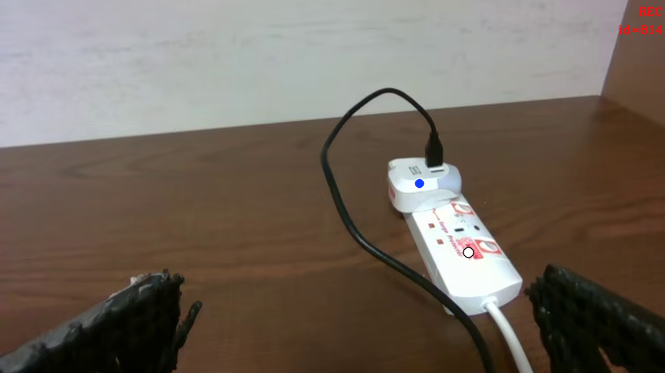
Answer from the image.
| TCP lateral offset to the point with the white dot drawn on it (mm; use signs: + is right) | 99 |
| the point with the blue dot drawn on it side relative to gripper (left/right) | right |
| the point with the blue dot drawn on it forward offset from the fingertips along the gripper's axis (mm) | 233 |
